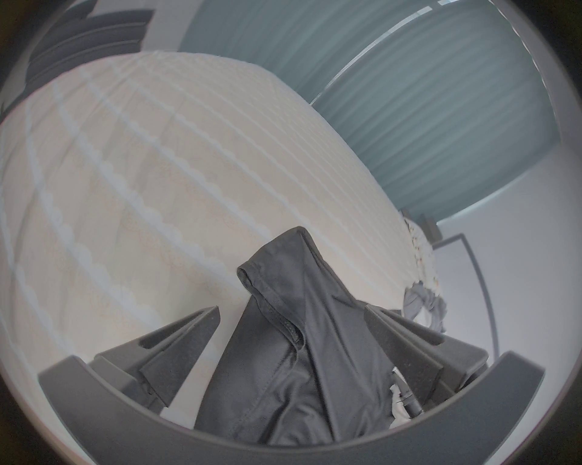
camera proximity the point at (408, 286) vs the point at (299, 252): the point at (299, 252)
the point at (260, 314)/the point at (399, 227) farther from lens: the point at (399, 227)
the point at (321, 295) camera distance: 22 cm
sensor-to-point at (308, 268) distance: 23 cm
